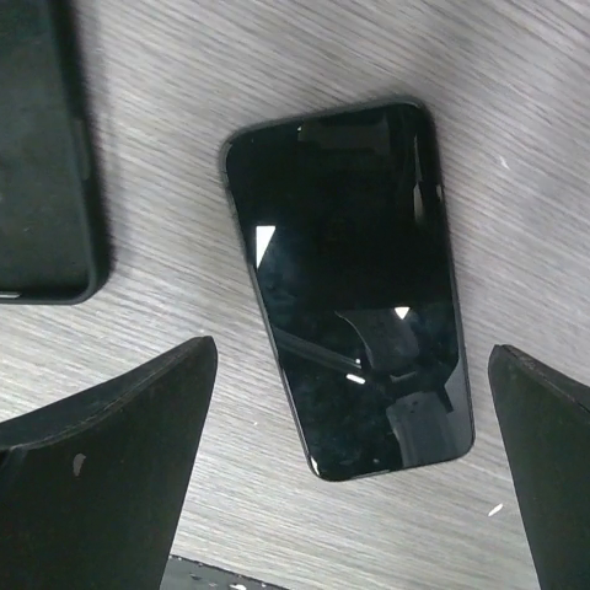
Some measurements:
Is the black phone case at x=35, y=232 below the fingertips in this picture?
No.
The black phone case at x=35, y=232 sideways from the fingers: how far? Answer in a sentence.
I need to move sideways to line up with the black phone case at x=35, y=232, and the move is 0.108 m left.
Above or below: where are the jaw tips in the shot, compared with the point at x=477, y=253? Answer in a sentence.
In the shot, the jaw tips are below the point at x=477, y=253.
